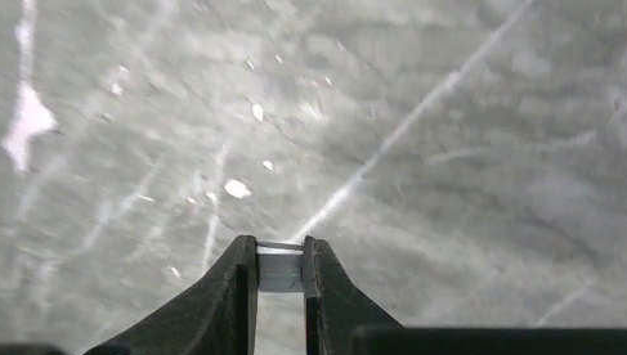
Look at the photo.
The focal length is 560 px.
Tell me the distance from the camera to point [76, 72]. Roughly is fine.

19 centimetres

i need the depth for point [540, 273]
Roughly is fine.

17 centimetres

Tell me the distance from the viewpoint to point [444, 212]. Roughly is fine.

17 centimetres

Compared with point [493, 134], is point [85, 112] closer to the camera?

no

Give the 3D distance separating point [540, 273] and point [76, 72]. Roughly is fine.

16 centimetres

What's the range from the camera to point [157, 145]? Roughly is fine.

19 centimetres

I'd like to know the distance between point [493, 134] and point [85, 112]. Roughly is fine.

14 centimetres

